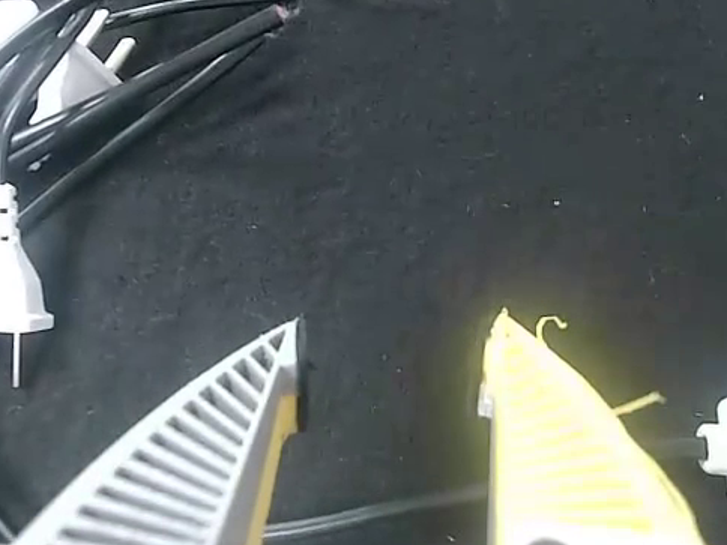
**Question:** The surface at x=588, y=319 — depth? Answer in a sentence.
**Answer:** The camera sees the surface at x=588, y=319 at a depth of 19 cm.

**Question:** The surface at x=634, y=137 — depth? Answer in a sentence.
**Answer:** The camera sees the surface at x=634, y=137 at a depth of 21 cm.

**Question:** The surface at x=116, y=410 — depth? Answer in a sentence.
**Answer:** The camera sees the surface at x=116, y=410 at a depth of 18 cm.

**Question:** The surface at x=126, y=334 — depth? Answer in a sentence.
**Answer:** The camera sees the surface at x=126, y=334 at a depth of 19 cm.

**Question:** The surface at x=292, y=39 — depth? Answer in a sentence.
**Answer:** The camera sees the surface at x=292, y=39 at a depth of 23 cm.

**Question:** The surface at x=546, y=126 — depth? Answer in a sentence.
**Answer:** The camera sees the surface at x=546, y=126 at a depth of 22 cm.

